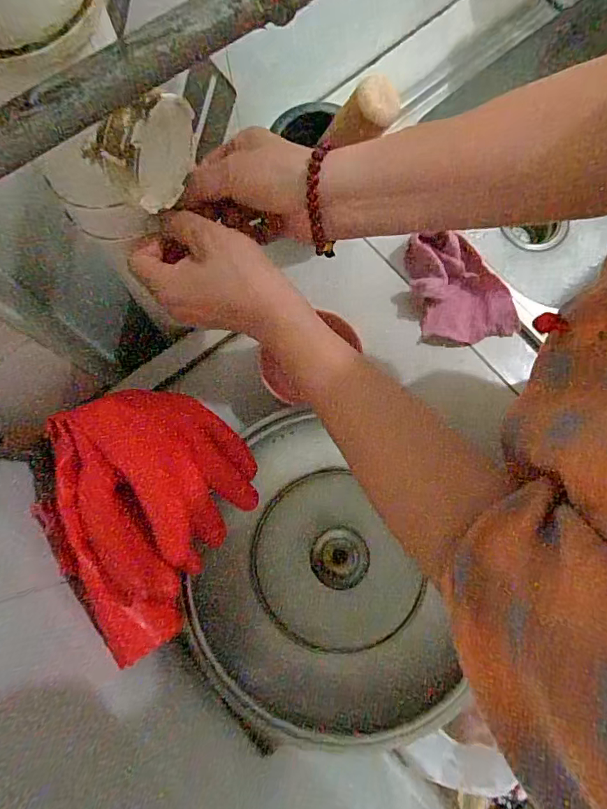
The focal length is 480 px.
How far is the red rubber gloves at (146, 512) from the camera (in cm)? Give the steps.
Edges: (132, 389), (132, 666)
True span ≈ 24.0 cm
Span in pixels = 666 - 389 = 277 px
Distance = focal length · true span / span in pixels = 480 · 24.0 / 277 = 41.6 cm
